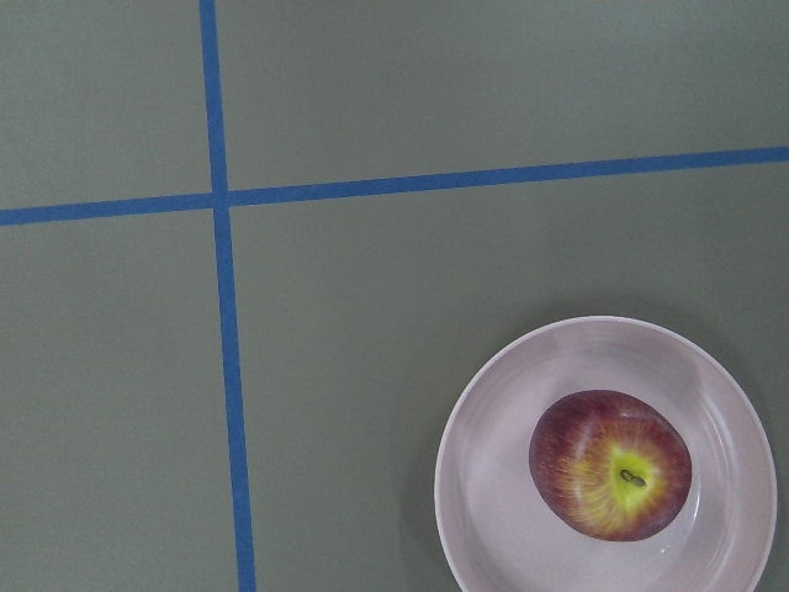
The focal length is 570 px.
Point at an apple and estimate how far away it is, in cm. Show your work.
Location: (609, 463)
Edges: (558, 515), (659, 414)
Size in pixels = √((659 - 558)² + (515 - 414)²) = 143 px
Real size ≈ 7.5 cm
Distance = focal length · real size / size in pixels = 570 · 7.5 / 143 = 29.9 cm
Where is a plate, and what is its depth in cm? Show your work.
Location: (506, 542)
Edges: (438, 454), (769, 454)
Size in pixels = 769 - 438 = 331 px
Real size ≈ 20.0 cm
Distance = focal length · real size / size in pixels = 570 · 20.0 / 331 = 34.4 cm
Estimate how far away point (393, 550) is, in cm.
35.3
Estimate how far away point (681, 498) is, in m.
0.291
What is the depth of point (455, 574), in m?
0.329
